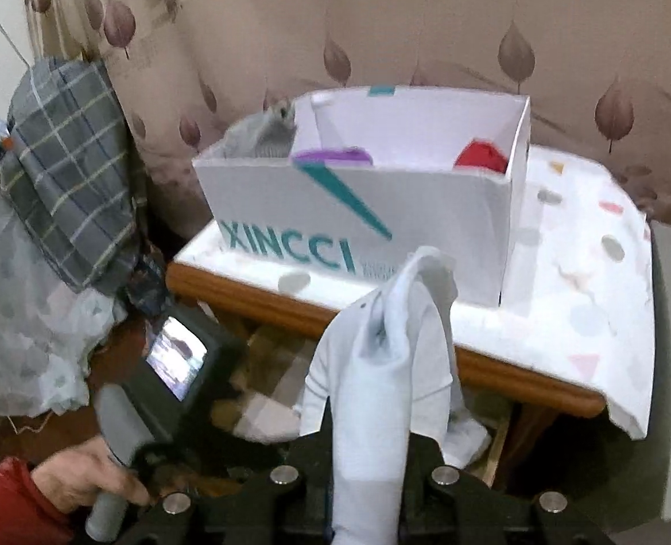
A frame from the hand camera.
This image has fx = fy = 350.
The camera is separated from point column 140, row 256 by 983 mm.
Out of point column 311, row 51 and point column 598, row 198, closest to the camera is point column 598, row 198.
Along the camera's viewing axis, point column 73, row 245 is 829 mm out.
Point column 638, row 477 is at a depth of 178 mm.
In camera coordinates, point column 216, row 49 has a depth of 572 mm.
